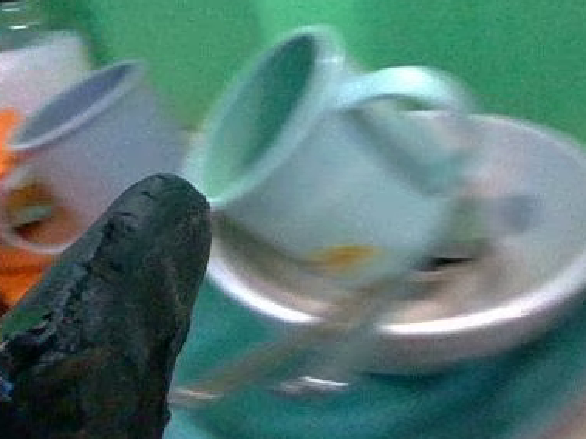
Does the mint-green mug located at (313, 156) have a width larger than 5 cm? yes
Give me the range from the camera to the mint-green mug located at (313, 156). 207 mm
